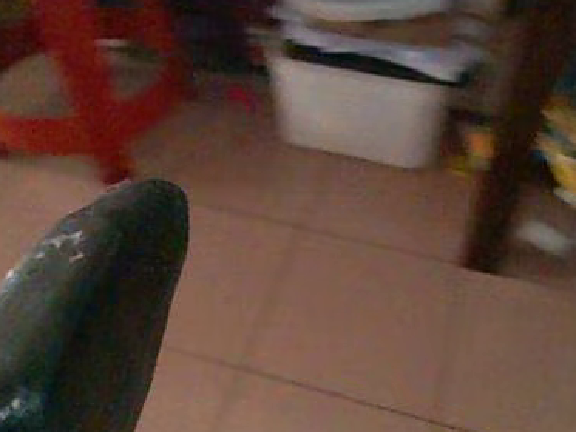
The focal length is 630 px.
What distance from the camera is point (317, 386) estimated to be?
2.879 ft

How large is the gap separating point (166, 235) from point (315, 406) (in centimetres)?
81.1

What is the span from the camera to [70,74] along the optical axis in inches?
39.51

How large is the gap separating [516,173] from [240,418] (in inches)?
19.42

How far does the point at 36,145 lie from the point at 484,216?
742 mm

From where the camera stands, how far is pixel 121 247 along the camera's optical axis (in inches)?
3.03

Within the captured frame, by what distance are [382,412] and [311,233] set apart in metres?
0.318

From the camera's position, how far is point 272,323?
94.2 centimetres

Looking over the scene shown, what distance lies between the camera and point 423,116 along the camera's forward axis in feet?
3.395

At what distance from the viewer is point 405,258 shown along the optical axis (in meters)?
1.003

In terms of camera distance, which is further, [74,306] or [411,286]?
[411,286]

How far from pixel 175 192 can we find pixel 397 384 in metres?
0.823

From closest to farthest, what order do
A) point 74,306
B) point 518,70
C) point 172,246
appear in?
1. point 74,306
2. point 172,246
3. point 518,70

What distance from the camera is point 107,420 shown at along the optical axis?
2.83 inches

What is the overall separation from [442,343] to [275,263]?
285mm

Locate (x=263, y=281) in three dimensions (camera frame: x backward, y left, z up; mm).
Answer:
(-991, 37, -100)

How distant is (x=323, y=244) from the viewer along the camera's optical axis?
1029 mm

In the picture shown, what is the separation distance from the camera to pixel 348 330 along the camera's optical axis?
92.6 centimetres

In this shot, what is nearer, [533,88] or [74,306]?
[74,306]

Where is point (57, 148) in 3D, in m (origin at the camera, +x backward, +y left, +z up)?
(-1.100, 0.386, 0.115)

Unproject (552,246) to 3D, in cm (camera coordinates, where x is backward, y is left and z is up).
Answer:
(-100.2, -43.1, -5.0)

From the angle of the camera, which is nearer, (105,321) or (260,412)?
(105,321)

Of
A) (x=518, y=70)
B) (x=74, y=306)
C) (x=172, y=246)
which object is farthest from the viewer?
(x=518, y=70)
